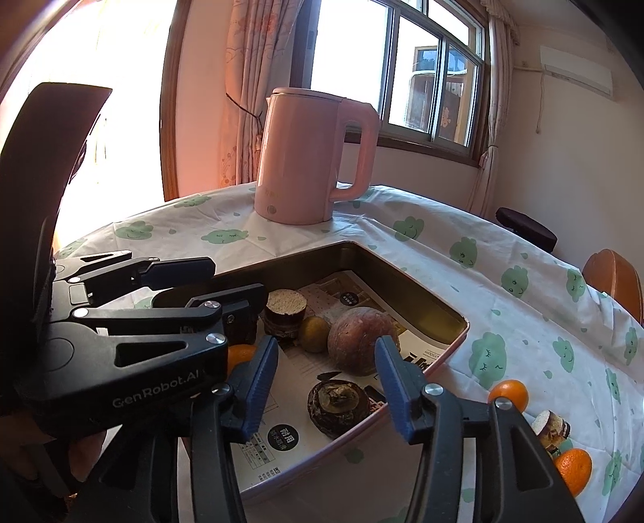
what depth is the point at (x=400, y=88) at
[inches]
46.0 inches
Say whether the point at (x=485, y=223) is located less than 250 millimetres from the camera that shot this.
No
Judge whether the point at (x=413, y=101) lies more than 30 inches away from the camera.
Yes
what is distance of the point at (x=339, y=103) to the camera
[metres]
0.291 metres
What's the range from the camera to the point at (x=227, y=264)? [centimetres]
27.5 centimetres
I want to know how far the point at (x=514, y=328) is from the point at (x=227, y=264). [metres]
0.348 metres
